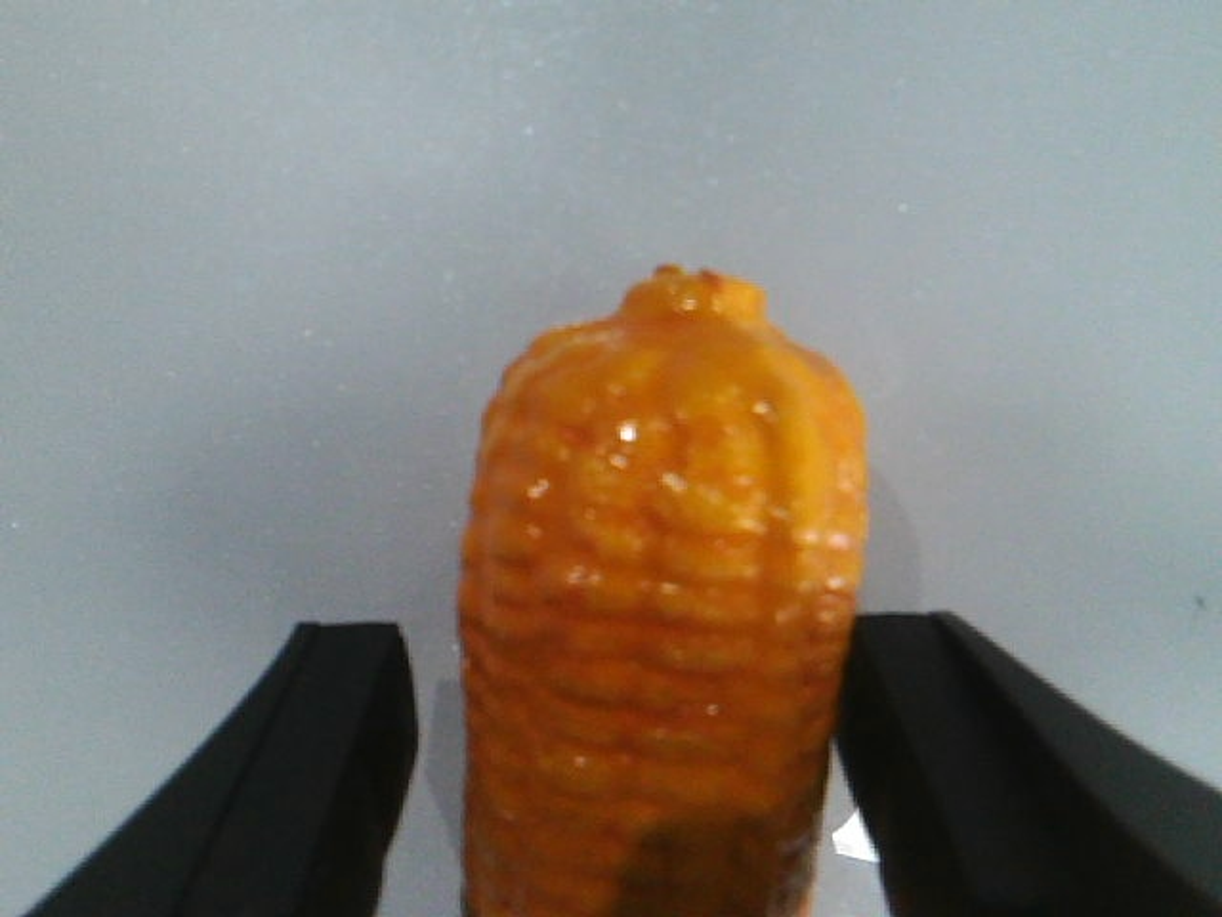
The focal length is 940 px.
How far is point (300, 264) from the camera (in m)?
0.14
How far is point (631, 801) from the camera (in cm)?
9.1
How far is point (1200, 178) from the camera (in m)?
0.12
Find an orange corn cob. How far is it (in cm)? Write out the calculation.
Location: (663, 543)
Edges: (461, 592), (854, 592)
Size in pixels = 854 - 461 = 393 px
Real size ~ 4.0 cm
Distance = focal length * real size / size in pixels = 940 * 4.0 / 393 = 9.6 cm
